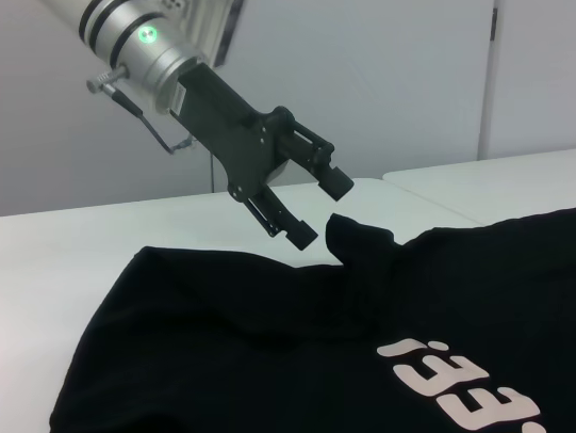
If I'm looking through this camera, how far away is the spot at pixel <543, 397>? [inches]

Close to 15.2 inches.

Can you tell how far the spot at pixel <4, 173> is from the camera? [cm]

85.8 centimetres, roughly.

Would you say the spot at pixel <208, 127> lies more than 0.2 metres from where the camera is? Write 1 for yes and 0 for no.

1

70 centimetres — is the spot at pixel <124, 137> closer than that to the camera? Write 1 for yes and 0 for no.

0

